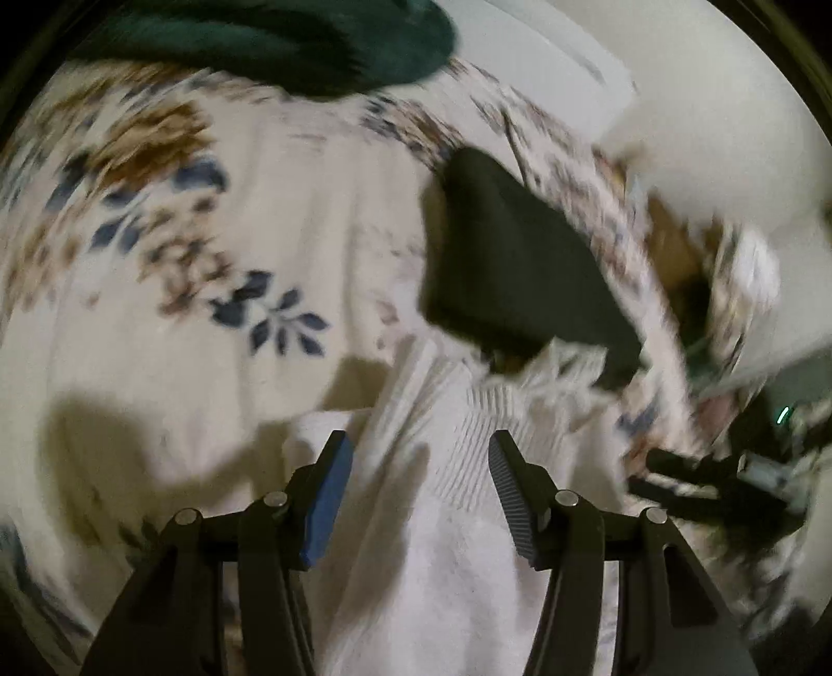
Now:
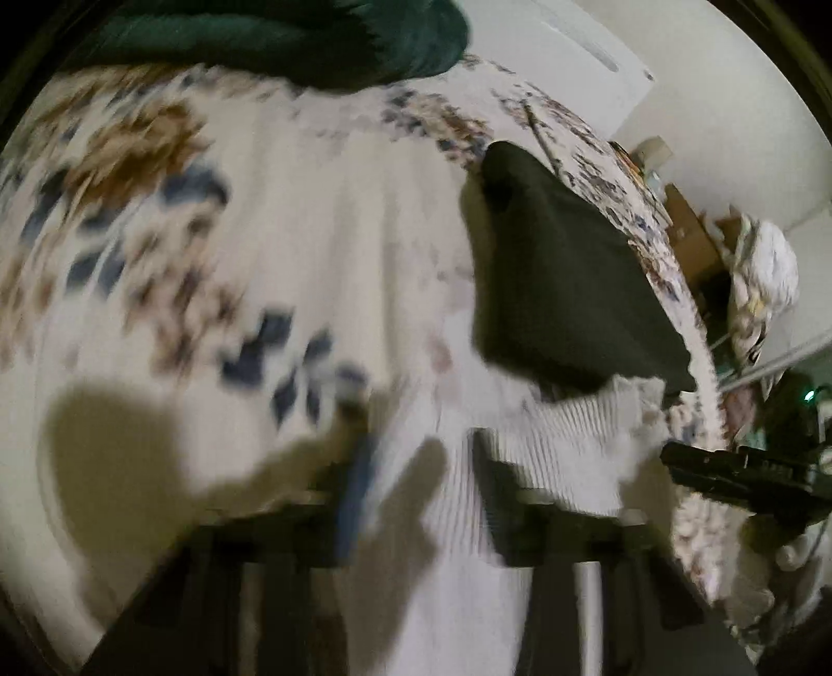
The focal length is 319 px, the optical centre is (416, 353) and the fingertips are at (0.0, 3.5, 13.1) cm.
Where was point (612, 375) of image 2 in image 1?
[550, 339]
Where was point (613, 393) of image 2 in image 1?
[551, 355]
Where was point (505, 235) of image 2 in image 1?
[454, 222]
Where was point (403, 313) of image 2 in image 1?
[359, 279]
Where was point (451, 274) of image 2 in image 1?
[404, 251]
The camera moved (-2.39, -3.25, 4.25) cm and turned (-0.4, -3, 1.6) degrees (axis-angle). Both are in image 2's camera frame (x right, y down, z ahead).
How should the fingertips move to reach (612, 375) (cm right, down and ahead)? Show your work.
In image 1: (550, 339)
Lens distortion: too large to triangulate
Estimated depth ≈ 20.5 cm
Right of the camera ≈ 14.6 cm
Down from the camera ≈ 1.6 cm
Offset = (right, down, depth) − fingertips = (14.6, 1.6, 20.5) − (0.0, 3.5, 13.1) = (14.6, -1.9, 7.4) cm
Is that point where the fingertips would close? no
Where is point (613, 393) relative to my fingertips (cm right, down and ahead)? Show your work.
In image 1: (551, 355)
Lens distortion: too large to triangulate
Estimated depth ≈ 19.8 cm
Right of the camera ≈ 14.3 cm
Down from the camera ≈ 2.9 cm
Offset = (right, down, depth) − fingertips = (14.3, 2.9, 19.8) − (0.0, 3.5, 13.1) = (14.3, -0.6, 6.7) cm
Is that point where the fingertips would close? no
